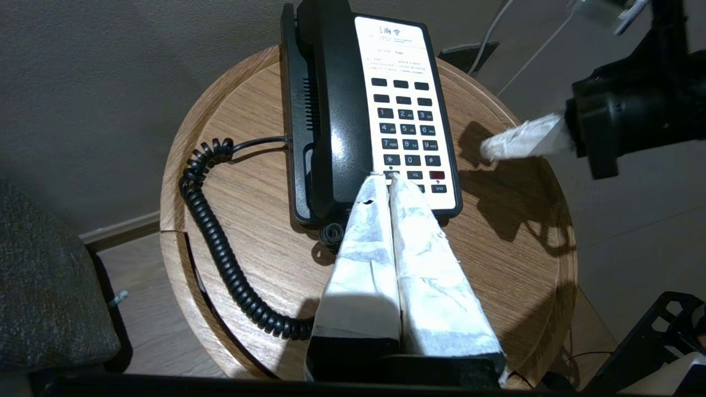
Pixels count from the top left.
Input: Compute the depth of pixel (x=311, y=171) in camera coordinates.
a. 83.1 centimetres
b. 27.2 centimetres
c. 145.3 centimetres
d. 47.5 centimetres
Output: b
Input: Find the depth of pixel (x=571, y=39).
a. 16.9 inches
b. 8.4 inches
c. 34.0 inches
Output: c
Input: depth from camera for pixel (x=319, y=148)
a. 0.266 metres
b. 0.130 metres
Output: a
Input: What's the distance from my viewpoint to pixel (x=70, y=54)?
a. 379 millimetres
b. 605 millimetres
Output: a
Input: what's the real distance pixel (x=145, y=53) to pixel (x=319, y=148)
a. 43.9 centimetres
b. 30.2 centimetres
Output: b
